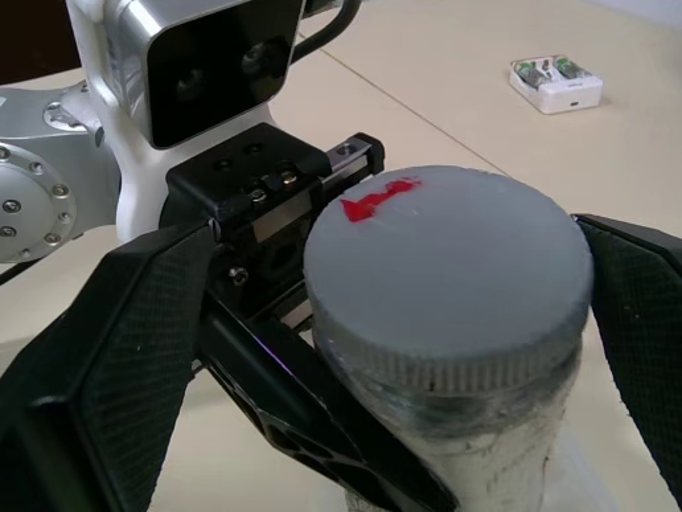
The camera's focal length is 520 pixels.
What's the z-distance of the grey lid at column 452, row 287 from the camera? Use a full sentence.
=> In camera coordinates, the grey lid at column 452, row 287 has a depth of 3.2 in.
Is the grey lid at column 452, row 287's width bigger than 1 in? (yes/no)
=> Yes.
